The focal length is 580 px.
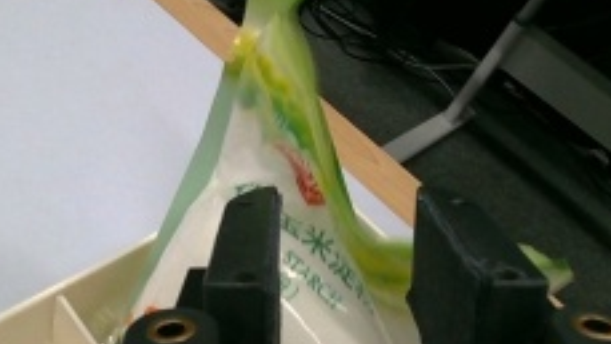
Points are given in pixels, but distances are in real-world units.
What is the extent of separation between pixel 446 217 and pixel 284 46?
3.93 inches

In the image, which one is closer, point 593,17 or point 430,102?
point 593,17

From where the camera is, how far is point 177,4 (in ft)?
1.67

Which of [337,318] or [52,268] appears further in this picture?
[52,268]

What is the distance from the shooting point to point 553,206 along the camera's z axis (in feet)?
5.60

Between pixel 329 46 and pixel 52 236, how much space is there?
63.03 inches

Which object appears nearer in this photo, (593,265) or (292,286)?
(292,286)

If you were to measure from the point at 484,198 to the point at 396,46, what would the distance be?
2.049ft

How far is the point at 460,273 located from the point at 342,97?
1.62 m

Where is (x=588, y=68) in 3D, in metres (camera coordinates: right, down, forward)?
(0.728, -0.267, 1.510)

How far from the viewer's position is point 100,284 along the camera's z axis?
0.806ft

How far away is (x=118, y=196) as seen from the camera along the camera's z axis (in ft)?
1.10

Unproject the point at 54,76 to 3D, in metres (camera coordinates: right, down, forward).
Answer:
(-0.164, -0.063, 0.379)

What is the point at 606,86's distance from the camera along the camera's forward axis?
150.3 centimetres

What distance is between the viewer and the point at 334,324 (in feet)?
0.60

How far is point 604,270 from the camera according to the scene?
160.0cm

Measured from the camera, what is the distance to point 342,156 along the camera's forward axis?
461mm

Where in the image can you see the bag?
[286, 206]
